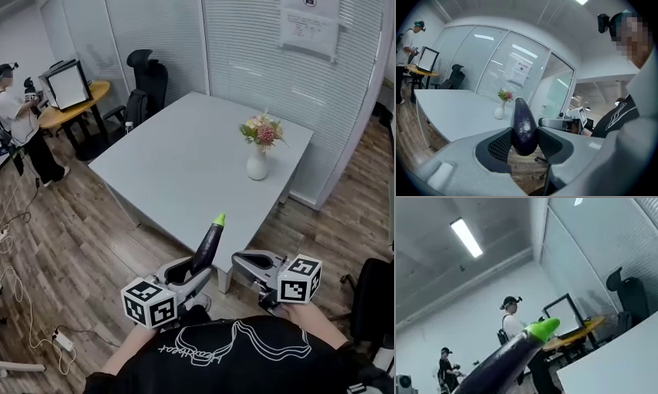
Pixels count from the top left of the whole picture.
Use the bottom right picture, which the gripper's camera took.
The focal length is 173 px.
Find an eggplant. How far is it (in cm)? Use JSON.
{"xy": [500, 355], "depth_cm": 15.3}
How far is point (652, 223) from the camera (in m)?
0.86
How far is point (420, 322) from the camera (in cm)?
495.7
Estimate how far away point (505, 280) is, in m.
4.74
